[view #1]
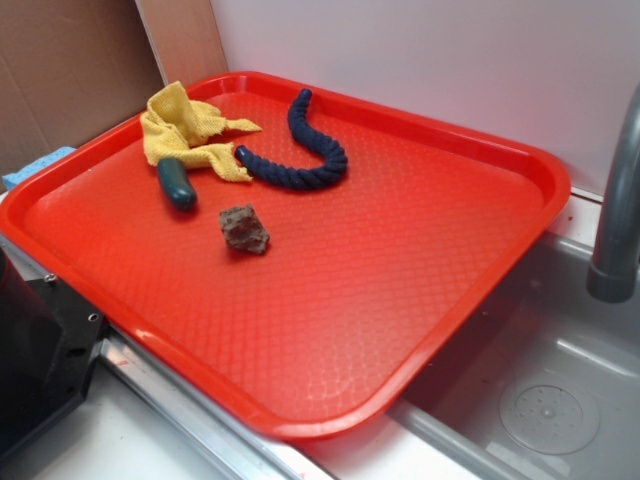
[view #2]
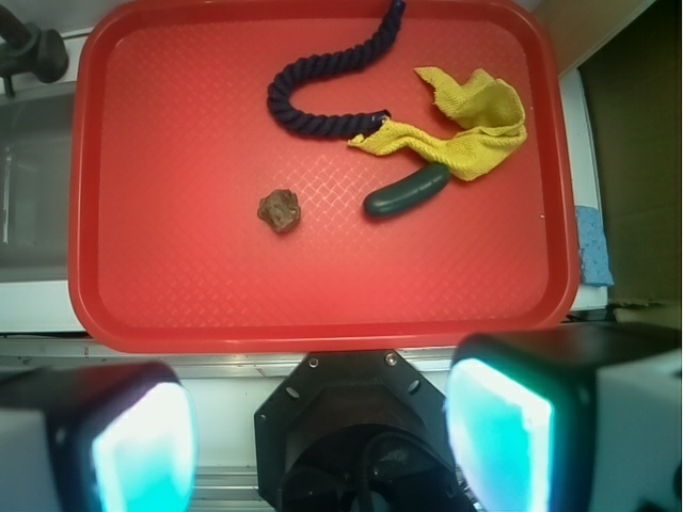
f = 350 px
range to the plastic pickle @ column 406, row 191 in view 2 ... 27.3 cm
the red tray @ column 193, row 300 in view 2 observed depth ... 28.6 cm
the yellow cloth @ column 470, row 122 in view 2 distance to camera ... 28.6 cm
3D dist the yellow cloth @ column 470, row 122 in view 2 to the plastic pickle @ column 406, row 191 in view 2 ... 8.4 cm
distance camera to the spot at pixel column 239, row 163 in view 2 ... 29.4 cm
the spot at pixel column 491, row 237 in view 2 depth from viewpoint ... 29.3 cm
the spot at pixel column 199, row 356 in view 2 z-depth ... 28.5 cm
